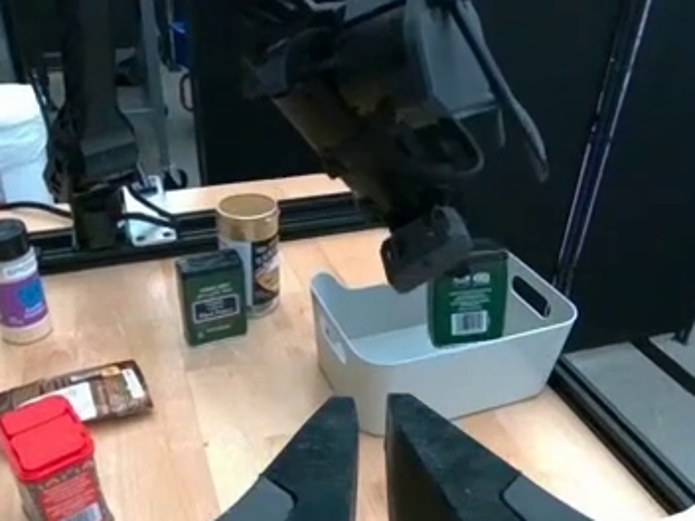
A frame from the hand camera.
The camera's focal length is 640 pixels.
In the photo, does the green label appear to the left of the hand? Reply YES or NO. NO
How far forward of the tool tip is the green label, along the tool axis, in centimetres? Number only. 38.3
